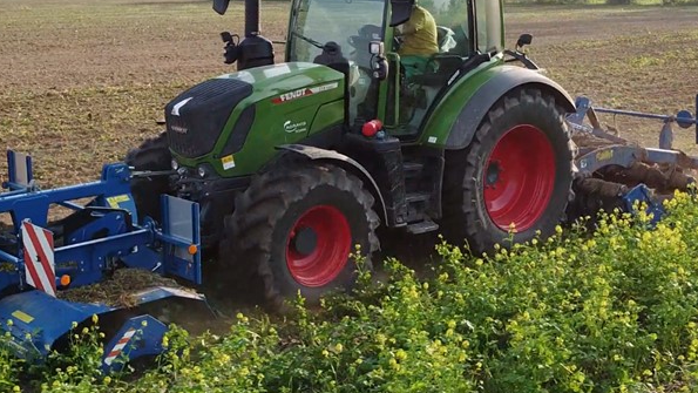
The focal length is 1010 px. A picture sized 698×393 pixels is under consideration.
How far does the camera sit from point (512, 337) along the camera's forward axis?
6075 millimetres

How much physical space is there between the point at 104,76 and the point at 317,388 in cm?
1578

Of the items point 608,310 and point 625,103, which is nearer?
point 608,310

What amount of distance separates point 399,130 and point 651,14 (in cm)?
3676

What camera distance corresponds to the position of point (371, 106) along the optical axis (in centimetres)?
762

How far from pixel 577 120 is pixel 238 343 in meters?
5.84

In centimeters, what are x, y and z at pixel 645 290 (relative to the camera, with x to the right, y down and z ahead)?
(196, 62, 671)

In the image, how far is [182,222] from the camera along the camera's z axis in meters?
6.47

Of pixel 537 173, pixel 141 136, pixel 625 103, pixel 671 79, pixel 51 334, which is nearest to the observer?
pixel 51 334

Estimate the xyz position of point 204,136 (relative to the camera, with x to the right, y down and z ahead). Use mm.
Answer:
(-990, -411, 6870)

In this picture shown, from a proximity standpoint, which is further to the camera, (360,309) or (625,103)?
(625,103)

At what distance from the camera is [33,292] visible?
20.6ft

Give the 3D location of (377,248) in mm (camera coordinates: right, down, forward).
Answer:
(196, 360, 7069)

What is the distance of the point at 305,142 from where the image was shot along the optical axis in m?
7.25

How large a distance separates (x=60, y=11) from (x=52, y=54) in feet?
64.6

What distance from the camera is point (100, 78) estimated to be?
66.1 feet

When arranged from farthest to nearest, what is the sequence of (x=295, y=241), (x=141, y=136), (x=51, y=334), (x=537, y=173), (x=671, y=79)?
1. (x=671, y=79)
2. (x=141, y=136)
3. (x=537, y=173)
4. (x=295, y=241)
5. (x=51, y=334)

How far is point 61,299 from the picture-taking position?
6583 mm

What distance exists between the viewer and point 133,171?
7.33 m

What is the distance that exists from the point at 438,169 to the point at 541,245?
1.20 m

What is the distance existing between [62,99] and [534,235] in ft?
35.7

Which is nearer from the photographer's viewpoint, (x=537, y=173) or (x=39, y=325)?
(x=39, y=325)

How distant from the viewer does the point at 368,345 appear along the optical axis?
598cm
